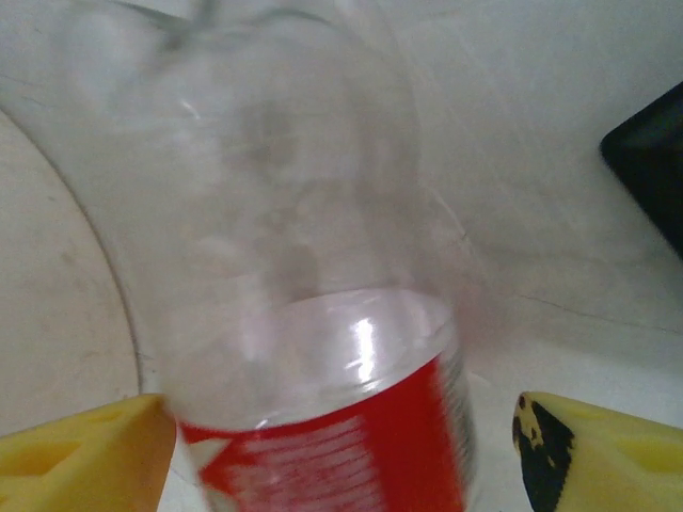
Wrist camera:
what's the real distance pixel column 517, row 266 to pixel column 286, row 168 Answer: 6.7 centimeters
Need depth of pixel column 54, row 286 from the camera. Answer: 15.6 centimeters
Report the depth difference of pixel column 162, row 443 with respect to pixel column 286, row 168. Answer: -2.9 centimeters
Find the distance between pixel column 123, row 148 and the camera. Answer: 13.1 centimeters
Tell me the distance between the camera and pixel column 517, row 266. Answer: 10.6 centimeters
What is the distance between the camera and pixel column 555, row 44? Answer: 9.1 centimeters
